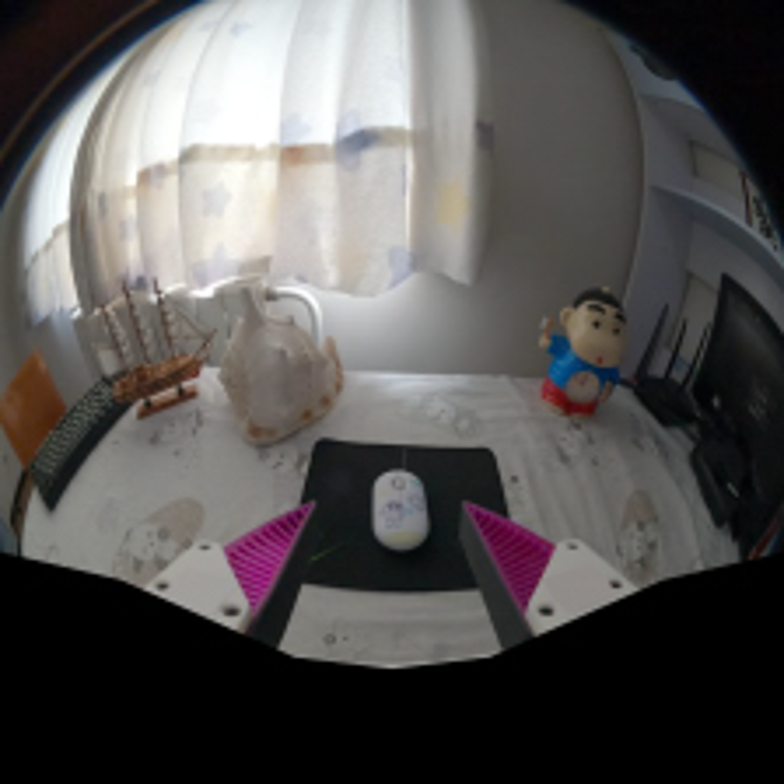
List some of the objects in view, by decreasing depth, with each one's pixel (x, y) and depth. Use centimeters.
cartoon boy figurine: [582, 372], 43.1 cm
wooden model sailing ship: [152, 383], 38.3 cm
black mouse pad: [341, 474], 37.2 cm
large conch shell: [274, 379], 36.6 cm
white computer mouse: [400, 519], 29.7 cm

